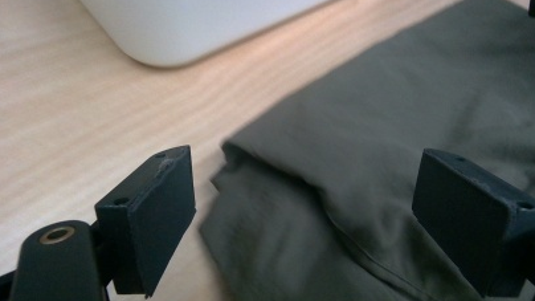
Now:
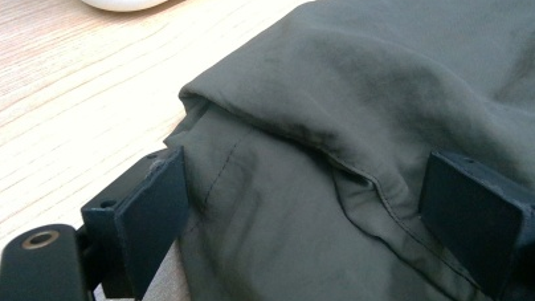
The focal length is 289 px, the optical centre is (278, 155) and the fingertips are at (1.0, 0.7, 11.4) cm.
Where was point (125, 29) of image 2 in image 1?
[163, 82]
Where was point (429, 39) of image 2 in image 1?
[397, 112]
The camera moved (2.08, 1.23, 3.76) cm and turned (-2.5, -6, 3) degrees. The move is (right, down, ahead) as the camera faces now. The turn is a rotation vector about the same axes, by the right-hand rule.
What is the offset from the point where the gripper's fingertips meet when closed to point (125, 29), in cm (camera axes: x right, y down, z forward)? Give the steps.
In image 1: (163, 82)
Lens distortion: small
Without the rotation = (163, 82) rotated by (2.5, 6, -3) degrees = (192, 77)
Disparity in x = 192 - 125 = 67 px
Pixels from centre = 192 - 278 = -86 px
Depth = (focal length × move right - pixels from centre × move ahead) / disparity = (289 × 2.08 - (-86) × 3.76) / 67 = (601.12 - (-323.36)) / 67 = 924.48 / 67 = 13.8 cm
Right of the camera = (x - centre x) × depth / focal length = (125 - 278) × 13.8 / 289 = -7.3 cm
Down from the camera = (y - centre y) × depth / focal length = (29 - 155) × 13.8 / 289 = -6.0 cm
Offset = (right, down, depth) - fingertips = (-7.3, -6.0, 13.8) - (1.0, 0.7, 11.4) = (-8.3, -6.7, 2.4) cm
Between the fingers? no
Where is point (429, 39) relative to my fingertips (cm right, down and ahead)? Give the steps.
In image 1: (397, 112)
Lens distortion: small
Without the rotation = (397, 112) rotated by (2.5, 6, -3) degrees = (432, 89)
Disparity in y = 89 - 39 = 50 px
Pixels from centre = 89 - 155 = -66 px
Depth = (focal length × move down - pixels from centre × move ahead) / disparity = (289 × 1.23 - (-66) × 3.76) / 50 = (355.47 - (-248.16)) / 50 = 603.63 / 50 = 12.1 cm
Right of the camera = (x - centre x) × depth / focal length = (429 - 278) × 12.1 / 289 = 6.3 cm
Down from the camera = (y - centre y) × depth / focal length = (39 - 155) × 12.1 / 289 = -4.9 cm
Offset = (right, down, depth) - fingertips = (6.3, -4.9, 12.1) - (1.0, 0.7, 11.4) = (5.3, -5.6, 0.7) cm
Between the fingers? no
